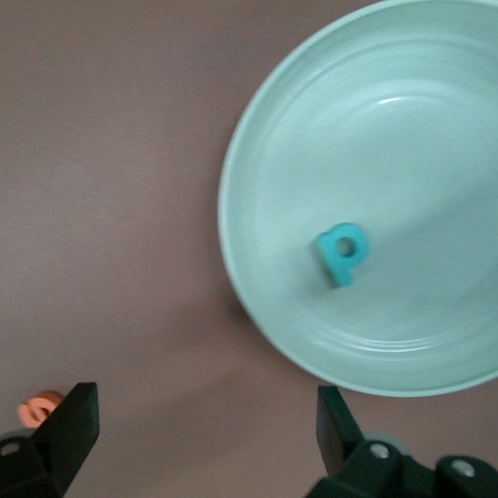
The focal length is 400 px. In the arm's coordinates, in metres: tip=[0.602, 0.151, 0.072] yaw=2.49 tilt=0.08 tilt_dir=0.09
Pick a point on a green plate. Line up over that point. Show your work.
Green plate: pixel (411, 127)
Spot straight below the gripper: (225, 328)
Offset right in the picture ~ 0.100 m
Offset up in the picture ~ 0.114 m
Picture right, in the arm's axes = (cos(yaw), sin(yaw)) = (cos(2.49), sin(2.49)) = (-0.795, 0.606)
Picture up, in the arm's axes = (-sin(yaw), cos(yaw)) = (-0.606, -0.795)
Move = offset right * picture right + offset up * picture up = 0.100 * (-0.795, 0.606) + 0.114 * (-0.606, -0.795) = (-0.149, -0.030) m
New position = tip + move = (0.602, 0.151) + (-0.149, -0.030) = (0.453, 0.121) m
Distance to move = sqrt((-0.149)**2 + (-0.030)**2) = 0.152 m
Lined up already (within 0.02 m)? 0.152 >= 0.02, so no
